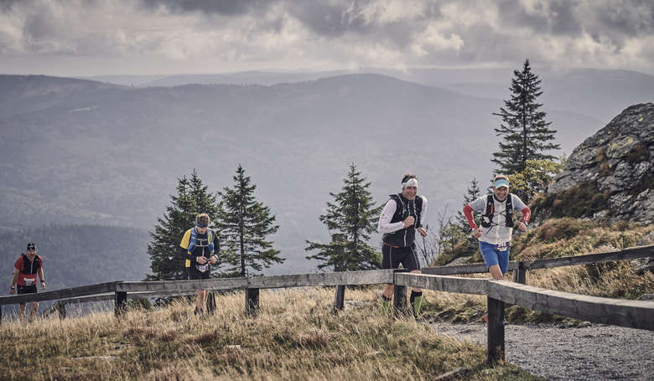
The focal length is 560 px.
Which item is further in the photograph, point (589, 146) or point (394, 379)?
point (589, 146)

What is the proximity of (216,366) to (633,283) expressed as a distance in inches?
279

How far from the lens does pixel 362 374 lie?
5.08 meters

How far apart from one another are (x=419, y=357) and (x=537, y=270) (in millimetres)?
7802

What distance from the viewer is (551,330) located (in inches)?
322

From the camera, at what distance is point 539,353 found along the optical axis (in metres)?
6.10

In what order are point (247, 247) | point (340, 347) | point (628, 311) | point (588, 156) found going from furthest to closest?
1. point (247, 247)
2. point (588, 156)
3. point (340, 347)
4. point (628, 311)

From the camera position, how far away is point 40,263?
48.3 feet

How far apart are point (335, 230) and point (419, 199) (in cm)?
3064

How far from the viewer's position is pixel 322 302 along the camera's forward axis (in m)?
11.1

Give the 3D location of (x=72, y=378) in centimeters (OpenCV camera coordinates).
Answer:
(-261, 192, 570)

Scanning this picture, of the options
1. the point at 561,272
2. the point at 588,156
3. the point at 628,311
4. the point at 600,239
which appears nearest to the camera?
the point at 628,311

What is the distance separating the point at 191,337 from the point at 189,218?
3398 centimetres

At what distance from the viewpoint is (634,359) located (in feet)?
17.8

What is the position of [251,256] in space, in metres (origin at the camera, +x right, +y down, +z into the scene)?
(-5.54, 4.89, 41.03)

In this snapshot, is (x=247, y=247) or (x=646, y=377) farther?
(x=247, y=247)

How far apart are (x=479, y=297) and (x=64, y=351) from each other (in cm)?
762

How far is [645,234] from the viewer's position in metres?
12.3

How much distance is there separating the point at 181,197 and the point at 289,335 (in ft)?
115

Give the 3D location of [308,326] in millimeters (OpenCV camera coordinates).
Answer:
(-258, 1859, 7605)

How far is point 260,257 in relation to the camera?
1608 inches

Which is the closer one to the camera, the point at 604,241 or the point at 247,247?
the point at 604,241

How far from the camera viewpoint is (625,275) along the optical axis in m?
9.59
